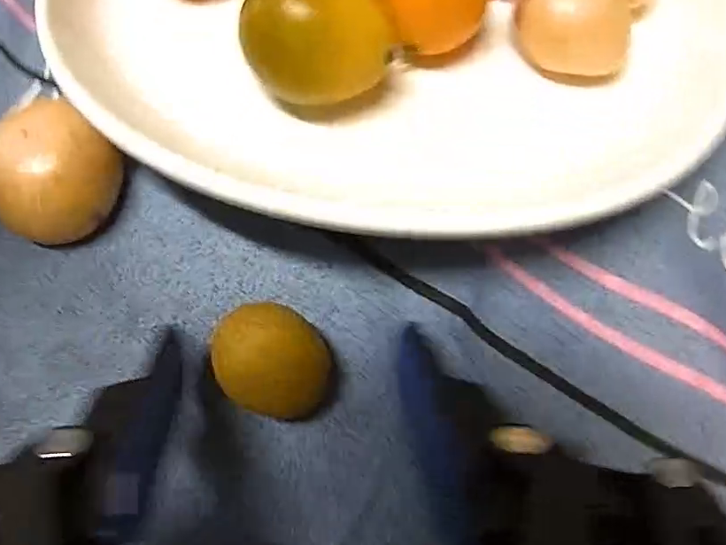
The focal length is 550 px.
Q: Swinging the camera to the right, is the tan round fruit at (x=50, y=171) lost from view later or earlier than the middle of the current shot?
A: earlier
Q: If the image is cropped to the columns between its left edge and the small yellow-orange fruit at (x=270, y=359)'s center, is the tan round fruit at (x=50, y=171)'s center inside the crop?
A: yes
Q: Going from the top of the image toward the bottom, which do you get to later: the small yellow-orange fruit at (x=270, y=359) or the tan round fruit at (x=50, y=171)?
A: the small yellow-orange fruit
